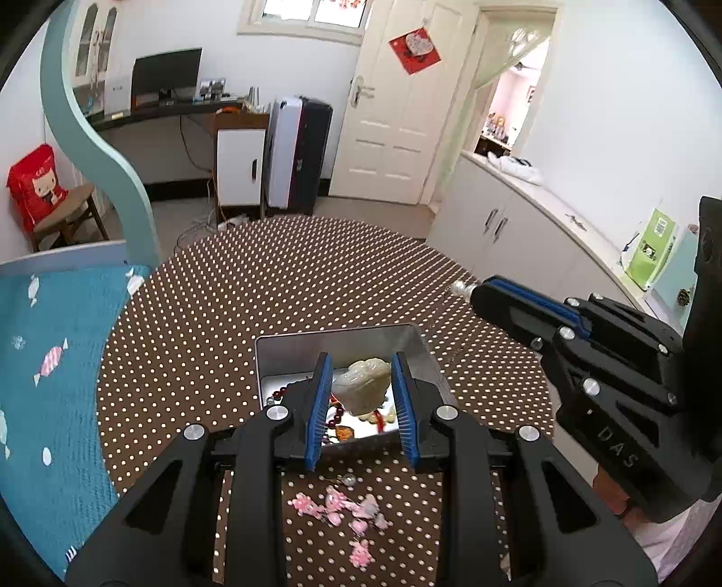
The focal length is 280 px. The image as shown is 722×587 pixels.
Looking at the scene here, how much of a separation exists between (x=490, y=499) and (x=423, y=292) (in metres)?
0.360

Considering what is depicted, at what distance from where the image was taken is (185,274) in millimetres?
315

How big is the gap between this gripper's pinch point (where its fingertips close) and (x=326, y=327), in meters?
0.185

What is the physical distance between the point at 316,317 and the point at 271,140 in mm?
1530

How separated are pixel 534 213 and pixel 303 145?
130.8cm

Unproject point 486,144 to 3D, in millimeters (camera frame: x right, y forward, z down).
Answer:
(2302, 4237, -2719)

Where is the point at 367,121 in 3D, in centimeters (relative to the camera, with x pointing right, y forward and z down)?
(4.3, 179.6, -127.1)

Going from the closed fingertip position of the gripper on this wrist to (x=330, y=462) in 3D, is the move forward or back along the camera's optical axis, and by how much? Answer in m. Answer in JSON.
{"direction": "forward", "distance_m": 0.070}

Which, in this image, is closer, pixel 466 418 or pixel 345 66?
pixel 466 418

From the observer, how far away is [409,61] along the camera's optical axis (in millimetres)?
1494

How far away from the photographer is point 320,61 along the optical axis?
56.74 inches

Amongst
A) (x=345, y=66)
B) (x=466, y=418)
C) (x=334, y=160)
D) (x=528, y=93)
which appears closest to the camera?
(x=466, y=418)

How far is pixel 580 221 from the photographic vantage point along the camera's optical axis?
903 millimetres

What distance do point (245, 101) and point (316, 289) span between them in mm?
1439

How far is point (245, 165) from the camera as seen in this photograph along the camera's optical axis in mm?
1318

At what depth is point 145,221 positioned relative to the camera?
0.548 meters

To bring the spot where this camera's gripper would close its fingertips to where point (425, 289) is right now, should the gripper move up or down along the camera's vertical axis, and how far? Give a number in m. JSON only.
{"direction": "up", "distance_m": 0.038}

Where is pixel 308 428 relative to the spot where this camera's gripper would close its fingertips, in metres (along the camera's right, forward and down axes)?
(-0.016, -0.057, 0.005)

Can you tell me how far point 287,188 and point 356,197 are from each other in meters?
0.753

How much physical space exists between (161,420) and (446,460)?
0.246 m

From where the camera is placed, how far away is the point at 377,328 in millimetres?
238

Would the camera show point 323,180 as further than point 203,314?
Yes

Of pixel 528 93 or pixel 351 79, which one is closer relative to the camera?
pixel 351 79

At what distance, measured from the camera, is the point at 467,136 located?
209.0cm

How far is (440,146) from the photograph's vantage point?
208.0 centimetres

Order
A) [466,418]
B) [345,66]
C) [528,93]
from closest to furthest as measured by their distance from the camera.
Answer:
[466,418] → [345,66] → [528,93]

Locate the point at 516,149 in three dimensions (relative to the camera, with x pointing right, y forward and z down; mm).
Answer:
(933, 1333, -862)
